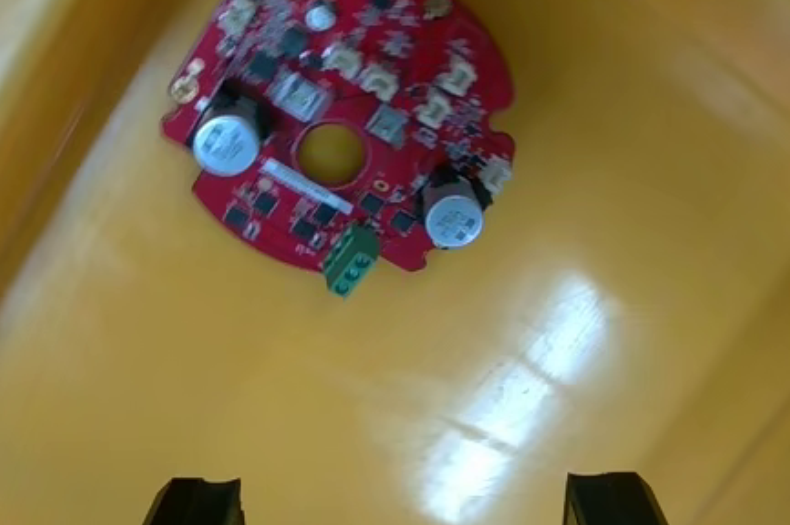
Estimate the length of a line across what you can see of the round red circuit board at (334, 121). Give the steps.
Physical span ≈ 8.8 cm
Edge pixels: (229, 227), (456, 0)
Span in pixels = √((456 - 229)² + (227 - 0)²) = 321 px
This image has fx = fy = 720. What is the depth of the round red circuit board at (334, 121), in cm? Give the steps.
Distance = focal length × physical span / span in pixels = 720 × 8.8 / 321 = 19.7 cm
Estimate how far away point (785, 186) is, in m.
0.239
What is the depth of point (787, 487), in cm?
25.8
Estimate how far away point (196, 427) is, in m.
0.223
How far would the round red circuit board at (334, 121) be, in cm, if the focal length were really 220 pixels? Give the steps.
Distance = focal length × physical span / span in pixels = 220 × 8.8 / 321 = 6.0 cm
